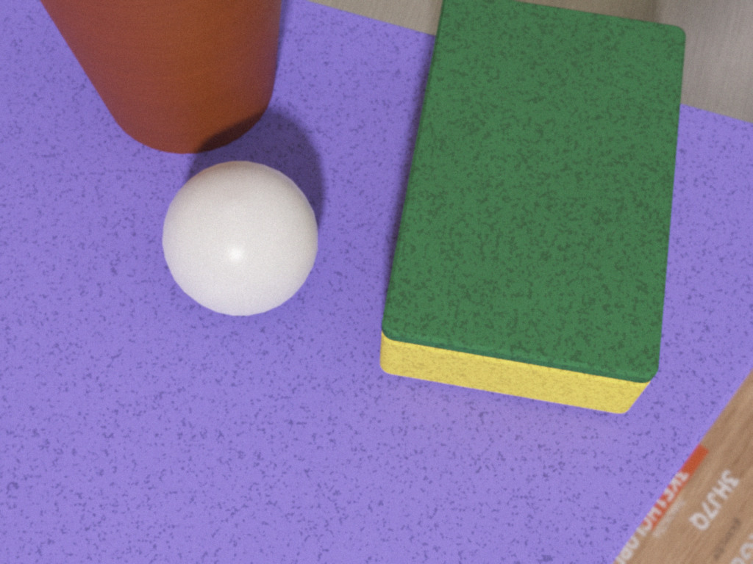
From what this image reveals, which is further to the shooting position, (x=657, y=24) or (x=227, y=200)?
(x=657, y=24)

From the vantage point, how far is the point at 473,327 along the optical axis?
11.43 inches

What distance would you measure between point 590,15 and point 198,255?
135mm

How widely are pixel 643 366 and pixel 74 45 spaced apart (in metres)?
0.170

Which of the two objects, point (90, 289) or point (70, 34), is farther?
point (90, 289)

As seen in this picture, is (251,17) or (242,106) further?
(242,106)

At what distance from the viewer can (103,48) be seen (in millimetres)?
288

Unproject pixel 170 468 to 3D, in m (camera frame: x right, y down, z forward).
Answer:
(-0.056, 0.051, 0.309)

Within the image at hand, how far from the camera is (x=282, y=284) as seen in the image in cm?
30.2

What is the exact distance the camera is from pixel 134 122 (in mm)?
332

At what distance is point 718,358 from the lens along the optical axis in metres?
0.325

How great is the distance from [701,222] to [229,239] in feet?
0.478

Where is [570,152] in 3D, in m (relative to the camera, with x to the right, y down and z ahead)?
(0.053, -0.036, 0.311)

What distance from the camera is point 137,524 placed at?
30.3cm

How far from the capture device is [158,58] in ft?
0.949

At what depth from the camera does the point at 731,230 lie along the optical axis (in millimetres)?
341

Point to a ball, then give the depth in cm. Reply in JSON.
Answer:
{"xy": [240, 238], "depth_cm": 29.2}

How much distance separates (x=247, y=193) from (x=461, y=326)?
0.066 m
